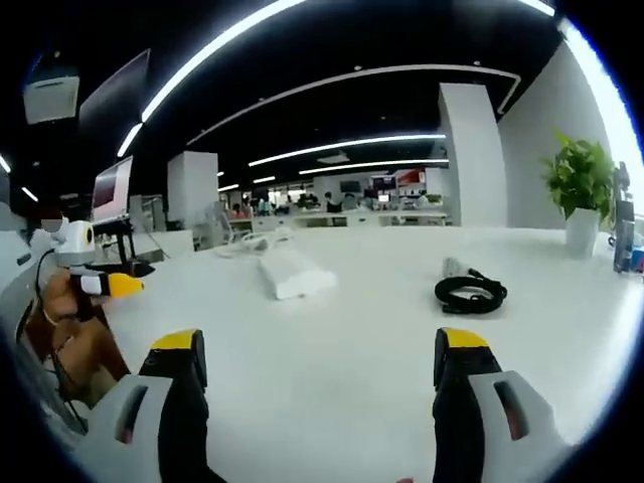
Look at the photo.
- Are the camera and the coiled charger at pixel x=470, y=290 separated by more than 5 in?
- yes
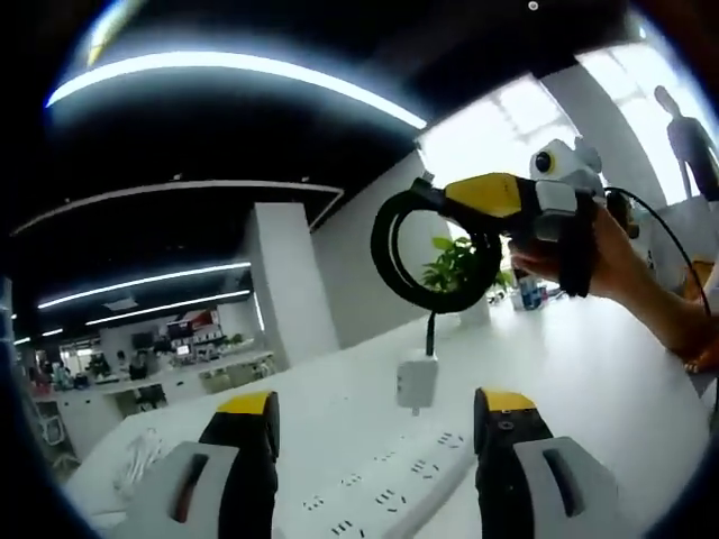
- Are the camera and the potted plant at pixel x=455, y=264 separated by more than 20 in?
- yes
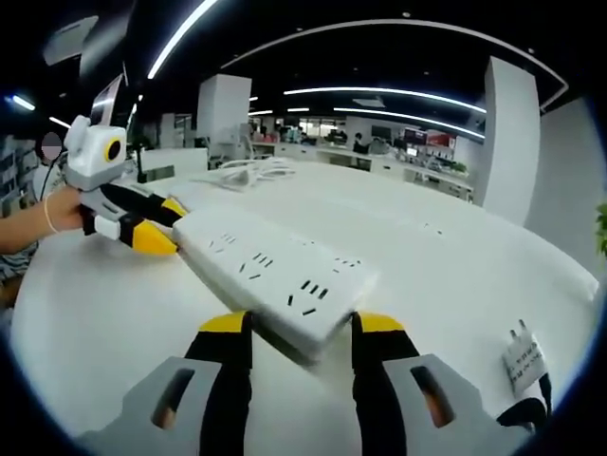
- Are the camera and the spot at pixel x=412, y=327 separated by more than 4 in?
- yes
